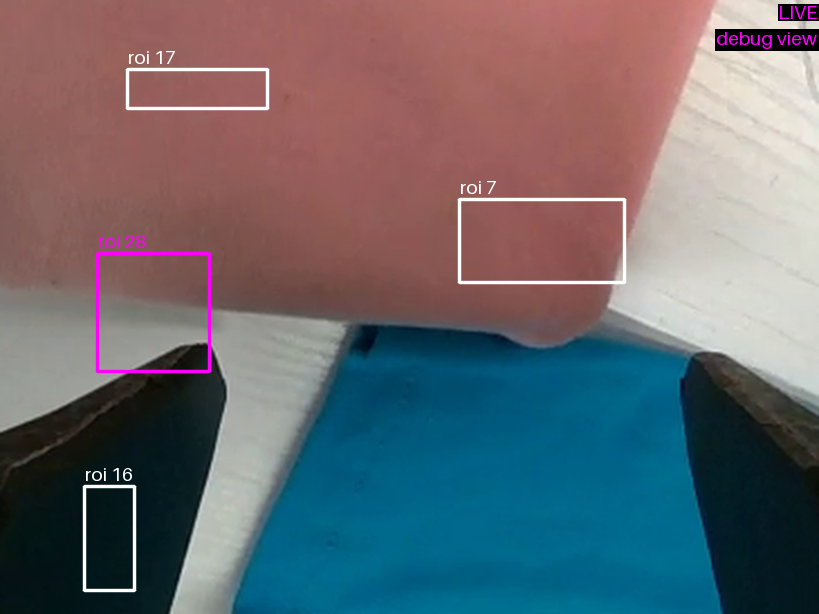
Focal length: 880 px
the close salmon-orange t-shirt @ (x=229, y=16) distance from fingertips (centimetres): 6.9
